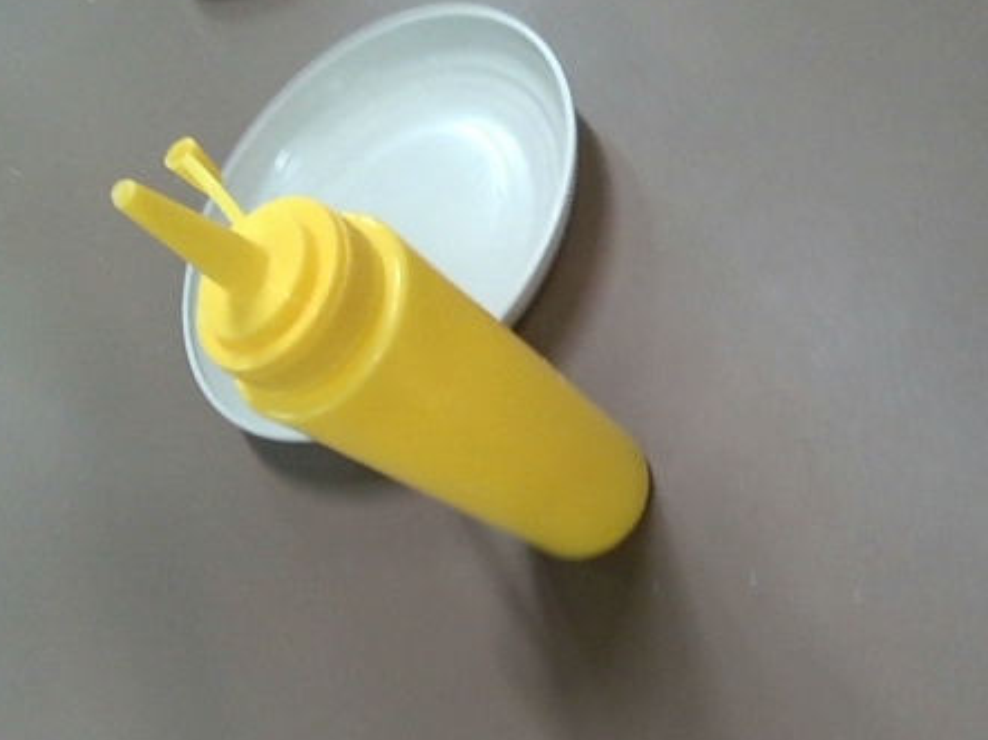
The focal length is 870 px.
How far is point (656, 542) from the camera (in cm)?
27.2
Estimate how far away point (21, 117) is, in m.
0.595
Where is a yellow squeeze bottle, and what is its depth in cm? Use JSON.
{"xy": [343, 336], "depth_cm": 16.2}
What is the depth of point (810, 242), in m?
0.281
